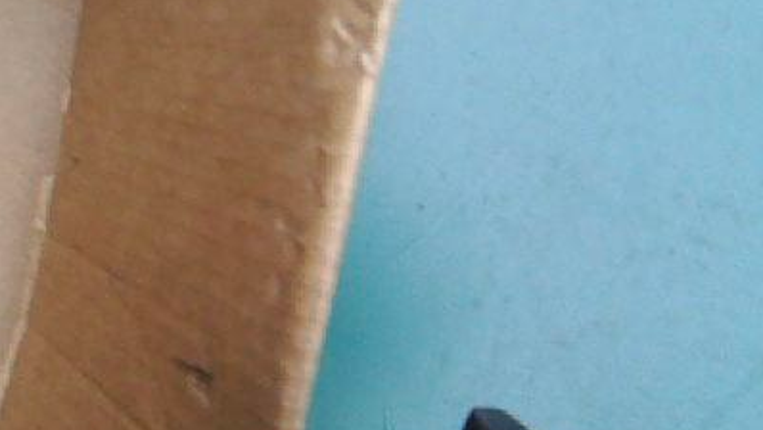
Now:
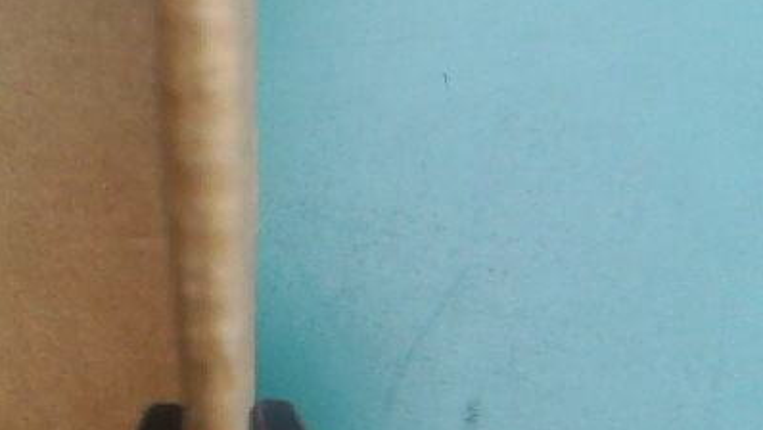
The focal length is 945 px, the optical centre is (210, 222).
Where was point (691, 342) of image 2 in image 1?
out of view
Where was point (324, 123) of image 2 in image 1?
[623, 3]
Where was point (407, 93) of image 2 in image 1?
out of view
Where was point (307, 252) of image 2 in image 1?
[546, 247]
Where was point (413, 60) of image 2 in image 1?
out of view
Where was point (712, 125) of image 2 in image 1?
out of view
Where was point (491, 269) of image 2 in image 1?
out of view
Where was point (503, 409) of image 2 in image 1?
out of view
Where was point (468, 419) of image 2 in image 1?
out of view
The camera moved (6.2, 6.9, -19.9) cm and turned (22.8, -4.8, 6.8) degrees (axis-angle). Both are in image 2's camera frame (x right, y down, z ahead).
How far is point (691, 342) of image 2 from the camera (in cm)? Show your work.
In image 1: out of view, so can't triangulate
Depth by eye ≈ 36.6 cm
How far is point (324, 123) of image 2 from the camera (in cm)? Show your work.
In image 1: (623, 3)
Lens distortion: small
Corrected for the turn = (623, 3) rotated by (-22.8, 4.8, -6.8) degrees = (704, 329)
Shift in x = 704 − 324 = 380 px
Pixels from centre = 704 − 210 = 494 px
Depth = (focal length × move right − pixels from centre × move ahead) / shift = (945 × 6.2 − 494 × (-19.9)) / 380 = (5859 − (-9830.6)) / 380 = 15689.6 / 380 = 41.3 cm
